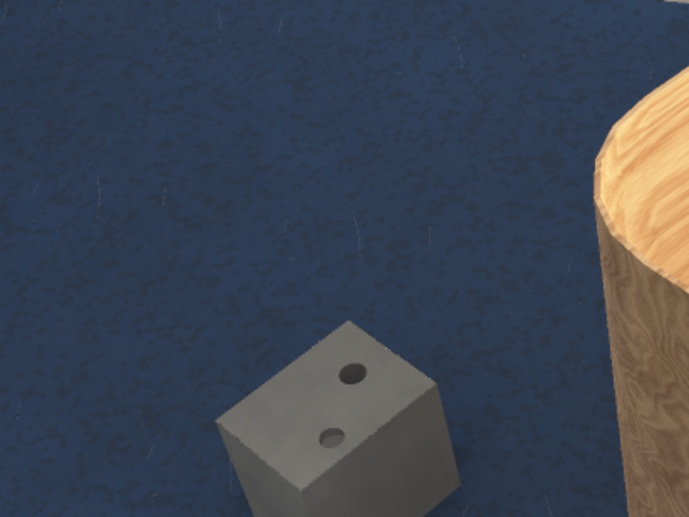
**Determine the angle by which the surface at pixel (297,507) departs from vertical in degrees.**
0

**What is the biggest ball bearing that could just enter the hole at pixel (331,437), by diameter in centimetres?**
1

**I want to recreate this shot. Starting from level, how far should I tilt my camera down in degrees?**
42

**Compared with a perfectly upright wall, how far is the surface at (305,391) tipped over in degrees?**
90

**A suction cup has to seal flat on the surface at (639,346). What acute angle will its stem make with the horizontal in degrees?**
0

